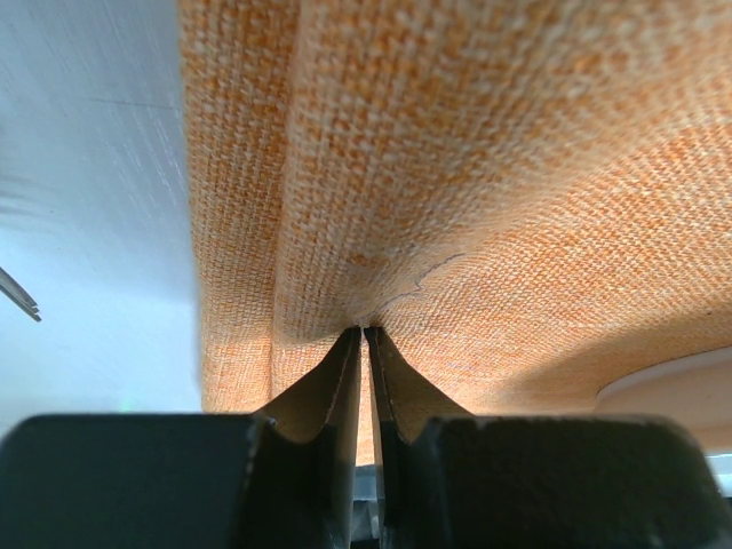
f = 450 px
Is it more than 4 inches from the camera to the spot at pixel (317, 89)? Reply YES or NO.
NO.
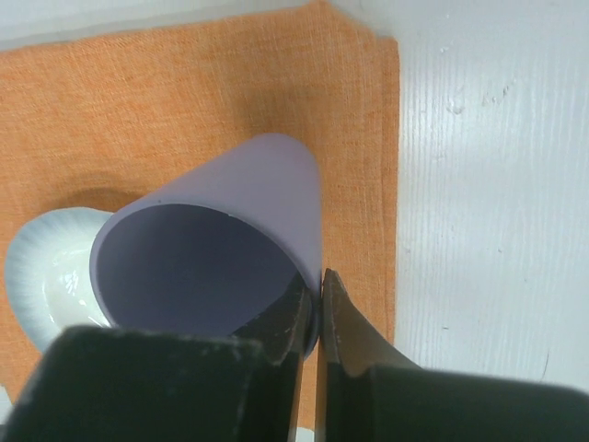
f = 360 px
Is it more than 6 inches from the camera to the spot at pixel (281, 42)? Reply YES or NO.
YES.
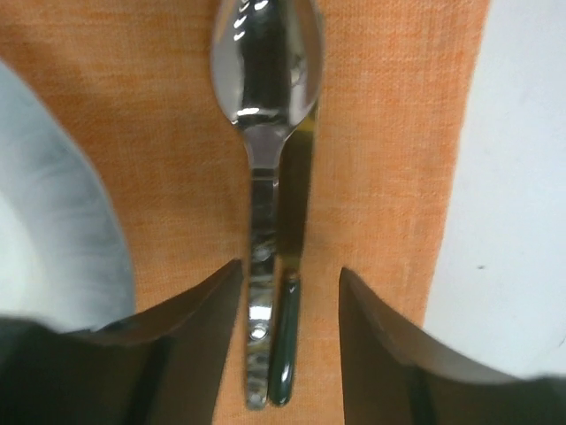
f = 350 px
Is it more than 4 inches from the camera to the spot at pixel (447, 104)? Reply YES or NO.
YES.
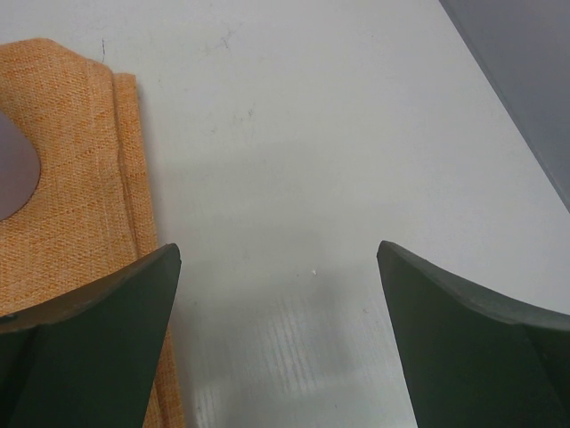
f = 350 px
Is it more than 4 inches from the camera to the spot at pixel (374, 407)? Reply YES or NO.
YES.
